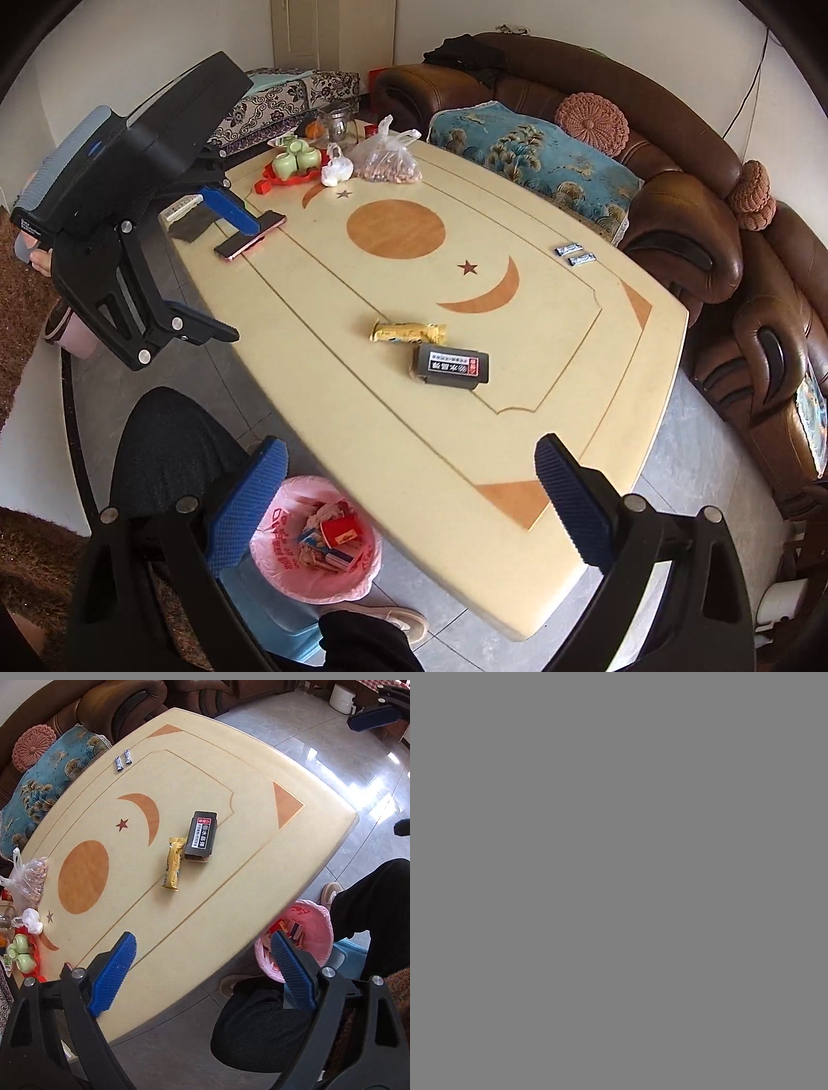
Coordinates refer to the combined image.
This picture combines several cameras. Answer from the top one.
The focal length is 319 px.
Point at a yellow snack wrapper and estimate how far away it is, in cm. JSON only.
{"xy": [408, 332], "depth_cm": 45.1}
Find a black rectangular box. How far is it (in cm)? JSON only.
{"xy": [453, 365], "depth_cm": 43.3}
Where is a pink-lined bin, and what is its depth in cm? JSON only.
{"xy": [290, 580], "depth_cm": 46.8}
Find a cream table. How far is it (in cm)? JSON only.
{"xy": [596, 414], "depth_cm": 42.9}
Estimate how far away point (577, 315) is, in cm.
52.5
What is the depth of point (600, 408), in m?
0.43
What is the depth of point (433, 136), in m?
1.21
